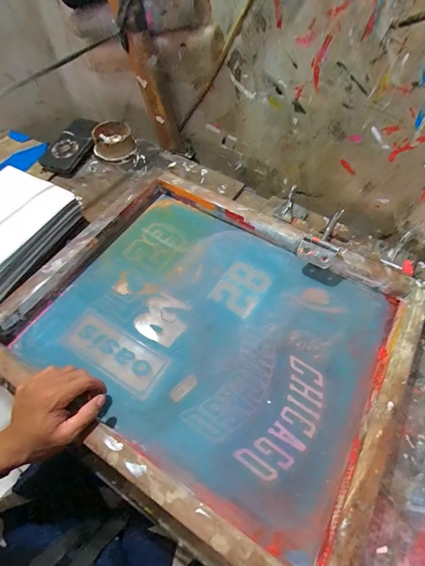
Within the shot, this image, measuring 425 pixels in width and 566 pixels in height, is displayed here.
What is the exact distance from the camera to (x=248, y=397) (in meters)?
0.44

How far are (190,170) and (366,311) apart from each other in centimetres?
47.5

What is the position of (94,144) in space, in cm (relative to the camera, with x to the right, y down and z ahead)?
(-27.9, -32.8, 73.2)

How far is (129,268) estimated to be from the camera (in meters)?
0.56

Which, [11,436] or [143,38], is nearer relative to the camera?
[11,436]

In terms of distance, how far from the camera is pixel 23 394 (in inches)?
14.77

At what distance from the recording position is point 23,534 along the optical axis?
390mm

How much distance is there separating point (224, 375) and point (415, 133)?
17.97 inches

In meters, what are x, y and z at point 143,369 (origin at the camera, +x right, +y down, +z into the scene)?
(-0.102, 0.128, 0.456)

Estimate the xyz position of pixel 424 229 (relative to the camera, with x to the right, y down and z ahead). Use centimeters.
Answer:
(38.4, -9.7, 56.1)

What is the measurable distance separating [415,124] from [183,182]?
39.4 cm

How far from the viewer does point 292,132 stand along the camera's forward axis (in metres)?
0.57

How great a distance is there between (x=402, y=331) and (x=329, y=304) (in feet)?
0.36

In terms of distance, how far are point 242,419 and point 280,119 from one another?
0.52m

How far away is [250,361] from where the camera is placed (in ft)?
1.52

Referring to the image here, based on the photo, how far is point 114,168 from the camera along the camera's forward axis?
728 mm

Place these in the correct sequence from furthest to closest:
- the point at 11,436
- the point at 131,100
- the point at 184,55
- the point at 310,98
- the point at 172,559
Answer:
the point at 131,100 > the point at 184,55 > the point at 310,98 > the point at 172,559 > the point at 11,436

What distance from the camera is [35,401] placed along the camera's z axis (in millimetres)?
365

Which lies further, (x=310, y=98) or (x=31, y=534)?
(x=310, y=98)

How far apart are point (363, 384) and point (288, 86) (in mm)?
489

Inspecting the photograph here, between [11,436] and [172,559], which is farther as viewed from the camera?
[172,559]

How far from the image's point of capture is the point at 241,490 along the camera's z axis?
381 mm

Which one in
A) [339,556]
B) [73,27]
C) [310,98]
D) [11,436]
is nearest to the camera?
[339,556]
